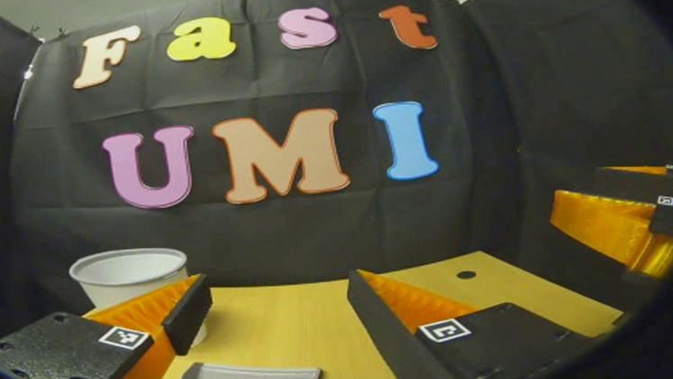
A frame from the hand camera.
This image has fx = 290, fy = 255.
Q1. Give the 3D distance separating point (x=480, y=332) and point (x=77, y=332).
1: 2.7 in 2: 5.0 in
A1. 2

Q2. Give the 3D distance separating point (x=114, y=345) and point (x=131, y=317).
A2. 1.1 in

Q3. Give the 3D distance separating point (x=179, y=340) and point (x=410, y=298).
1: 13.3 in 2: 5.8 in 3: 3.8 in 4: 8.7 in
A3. 3

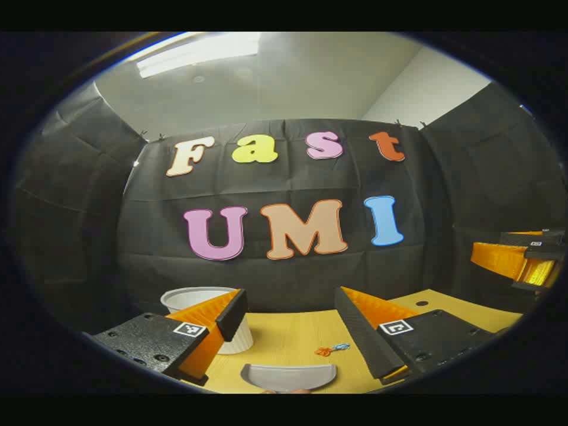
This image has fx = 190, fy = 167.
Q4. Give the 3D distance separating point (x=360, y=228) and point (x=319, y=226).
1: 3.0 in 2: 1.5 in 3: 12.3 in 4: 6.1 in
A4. 4

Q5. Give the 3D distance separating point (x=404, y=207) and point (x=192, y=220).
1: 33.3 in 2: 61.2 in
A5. 1

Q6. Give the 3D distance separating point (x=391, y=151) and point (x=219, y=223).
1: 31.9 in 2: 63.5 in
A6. 1

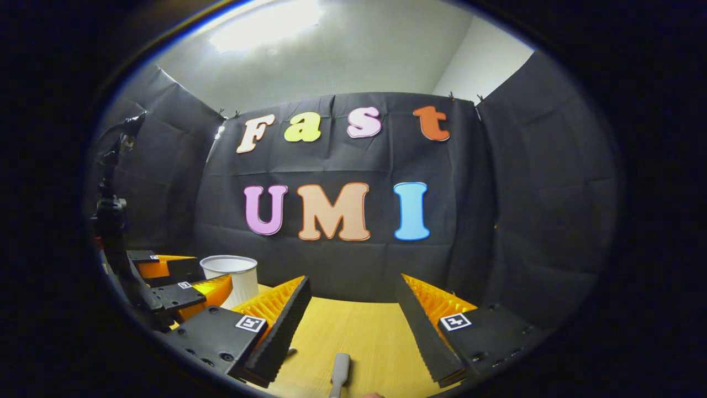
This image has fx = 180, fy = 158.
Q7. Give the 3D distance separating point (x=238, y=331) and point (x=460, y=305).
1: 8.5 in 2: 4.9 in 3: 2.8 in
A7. 2

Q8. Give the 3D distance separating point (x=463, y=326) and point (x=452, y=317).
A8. 0.4 in

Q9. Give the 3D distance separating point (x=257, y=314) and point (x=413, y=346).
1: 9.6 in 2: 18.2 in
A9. 2

